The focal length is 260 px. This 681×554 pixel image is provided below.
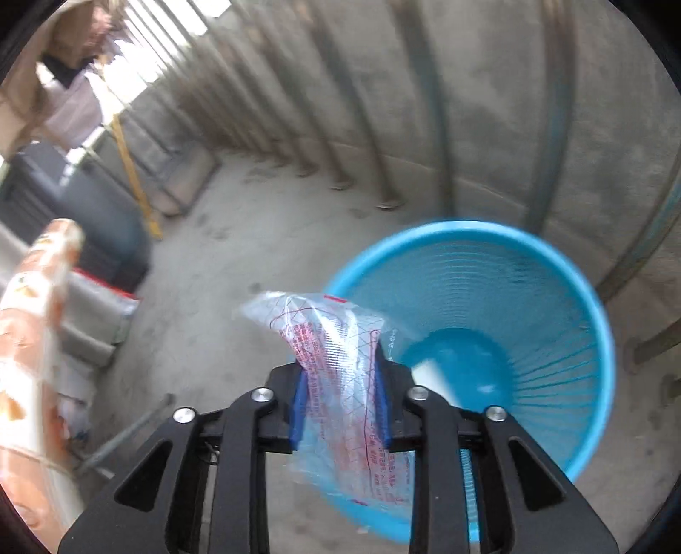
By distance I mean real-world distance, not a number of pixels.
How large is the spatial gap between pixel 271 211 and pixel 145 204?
744mm

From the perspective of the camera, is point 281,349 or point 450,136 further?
point 281,349

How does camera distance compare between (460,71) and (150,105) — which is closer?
(460,71)

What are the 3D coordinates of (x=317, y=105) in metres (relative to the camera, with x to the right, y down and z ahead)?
(-0.049, -0.423, 0.529)

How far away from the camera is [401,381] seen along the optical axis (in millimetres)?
83

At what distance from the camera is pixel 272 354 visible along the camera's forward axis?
486mm

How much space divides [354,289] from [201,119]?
1.045 meters

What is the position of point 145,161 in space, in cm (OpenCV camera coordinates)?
(-104.5, -64.9, 102.8)

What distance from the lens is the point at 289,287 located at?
54.1 cm

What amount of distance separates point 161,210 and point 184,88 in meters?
0.498

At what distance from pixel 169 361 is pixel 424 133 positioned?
0.824 m

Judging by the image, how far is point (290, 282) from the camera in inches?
21.53

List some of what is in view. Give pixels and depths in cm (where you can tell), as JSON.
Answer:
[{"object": "clear plastic bag", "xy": [336, 341]}, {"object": "blue mesh basket", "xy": [468, 228]}, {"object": "concrete floor", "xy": [238, 256], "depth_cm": 64.9}]

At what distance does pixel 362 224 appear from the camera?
21.36 inches

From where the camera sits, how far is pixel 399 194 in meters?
0.539

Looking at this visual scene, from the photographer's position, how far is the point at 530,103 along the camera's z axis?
0.218 m

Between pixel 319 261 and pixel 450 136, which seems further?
pixel 319 261

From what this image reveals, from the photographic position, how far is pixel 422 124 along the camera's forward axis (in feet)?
1.329
